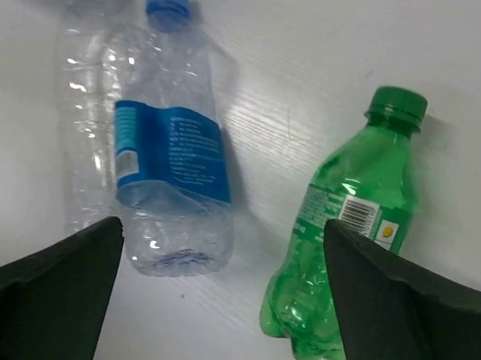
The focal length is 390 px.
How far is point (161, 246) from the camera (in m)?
0.220
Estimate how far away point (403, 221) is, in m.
0.201
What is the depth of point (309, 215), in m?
0.215
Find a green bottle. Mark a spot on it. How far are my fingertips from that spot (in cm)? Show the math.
Where the fingertips would meet: at (221, 226), depth ≈ 14.9 cm
Green bottle: at (362, 187), depth ≈ 20.2 cm
Forward = object depth − fingertip depth = 20.2 − 14.9 = 5.3 cm
Right of the fingertips ≈ 7.1 cm
Down from the fingertips ≈ -1.4 cm
Total distance = √(forward² + right² + down²) = √(5.3² + 7.1² + (-1.4)²) = 9.0 cm
